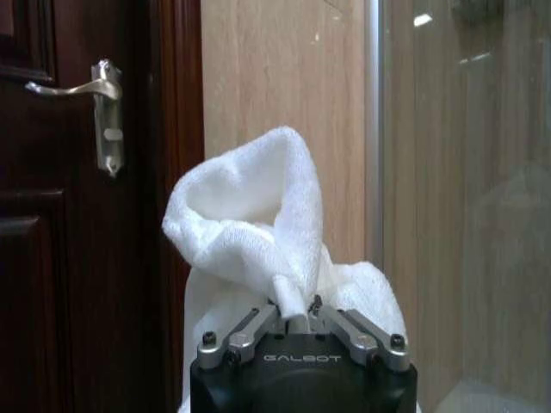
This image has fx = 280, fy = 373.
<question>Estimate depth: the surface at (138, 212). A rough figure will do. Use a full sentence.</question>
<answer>Seen from the camera, the surface at (138, 212) lies at a depth of 53 cm.</answer>
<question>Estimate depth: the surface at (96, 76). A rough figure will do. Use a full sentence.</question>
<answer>Seen from the camera, the surface at (96, 76) lies at a depth of 48 cm.</answer>
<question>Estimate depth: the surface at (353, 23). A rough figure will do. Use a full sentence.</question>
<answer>Seen from the camera, the surface at (353, 23) lies at a depth of 75 cm.</answer>
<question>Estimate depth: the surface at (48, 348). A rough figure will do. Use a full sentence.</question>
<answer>Seen from the camera, the surface at (48, 348) lies at a depth of 46 cm.</answer>
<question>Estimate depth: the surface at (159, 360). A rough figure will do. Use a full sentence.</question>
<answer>Seen from the camera, the surface at (159, 360) lies at a depth of 50 cm.</answer>
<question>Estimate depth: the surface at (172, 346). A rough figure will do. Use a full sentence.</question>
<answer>Seen from the camera, the surface at (172, 346) lies at a depth of 48 cm.</answer>
